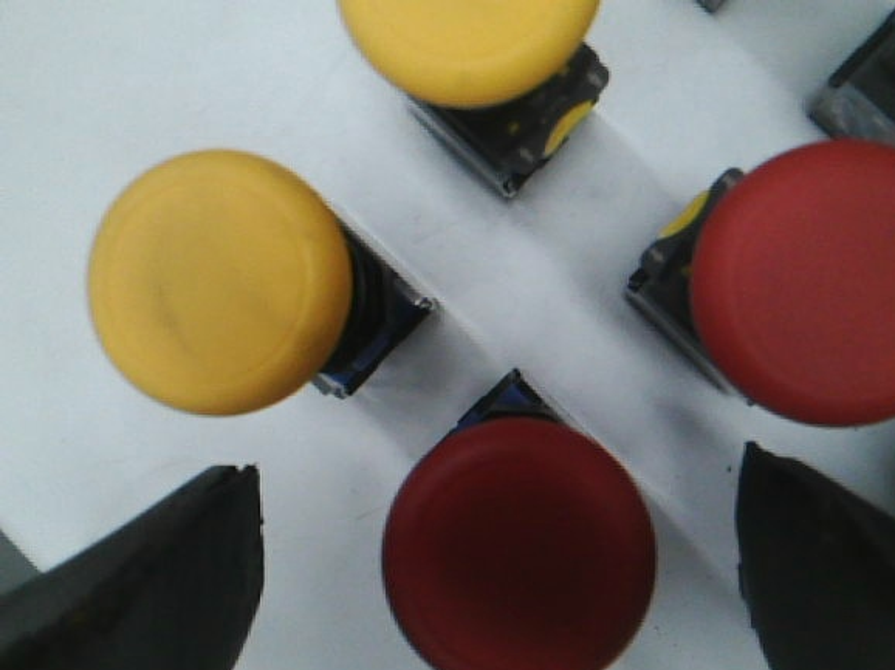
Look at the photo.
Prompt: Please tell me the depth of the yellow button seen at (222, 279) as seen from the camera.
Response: 10.7cm

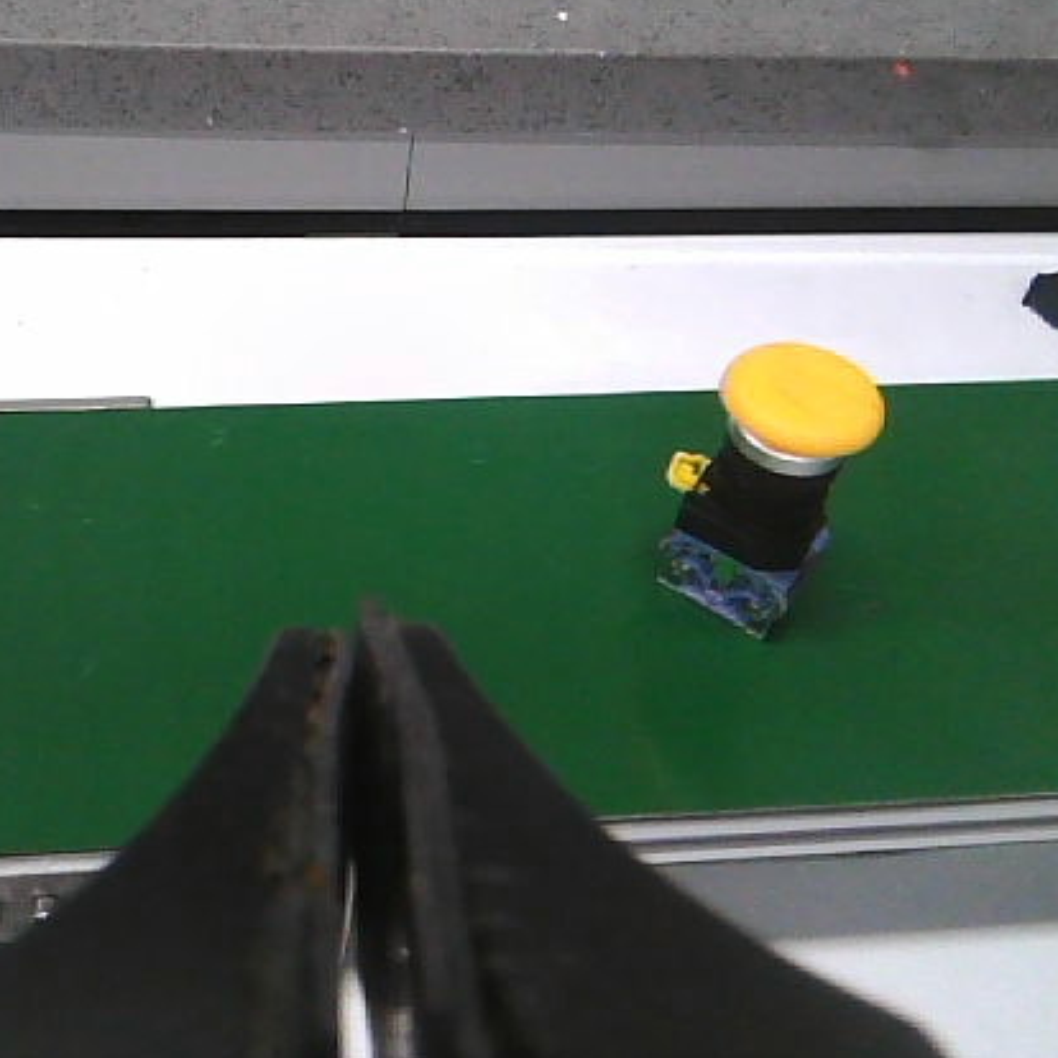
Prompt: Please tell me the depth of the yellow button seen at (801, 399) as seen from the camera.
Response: 30.7cm

